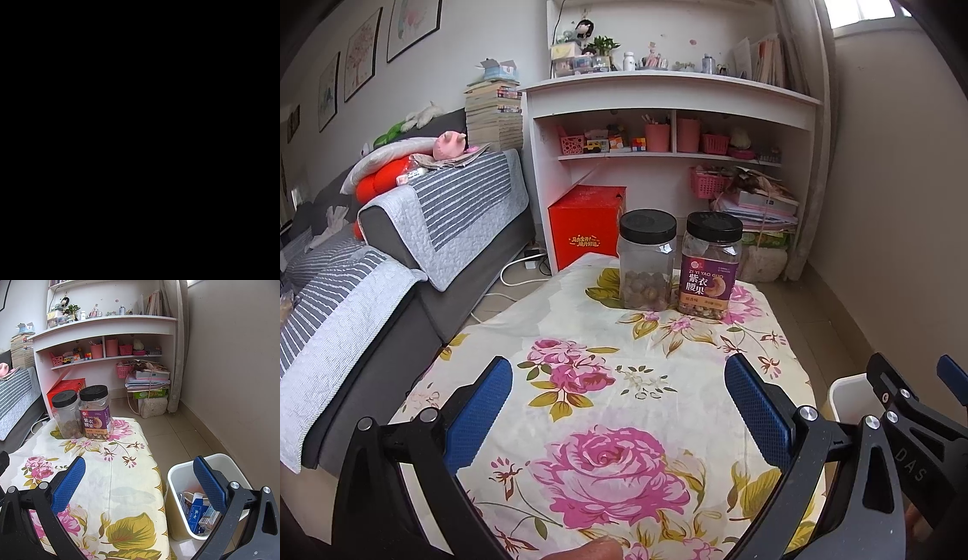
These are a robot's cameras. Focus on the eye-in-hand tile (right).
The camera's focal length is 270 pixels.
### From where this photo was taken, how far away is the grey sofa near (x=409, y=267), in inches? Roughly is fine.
21 in

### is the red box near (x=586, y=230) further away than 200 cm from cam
no

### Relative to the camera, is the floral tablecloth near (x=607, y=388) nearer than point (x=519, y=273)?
yes

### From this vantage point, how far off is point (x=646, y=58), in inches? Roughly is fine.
31 in

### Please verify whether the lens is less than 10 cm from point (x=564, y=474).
no

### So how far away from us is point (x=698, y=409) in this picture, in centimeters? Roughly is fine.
31 cm

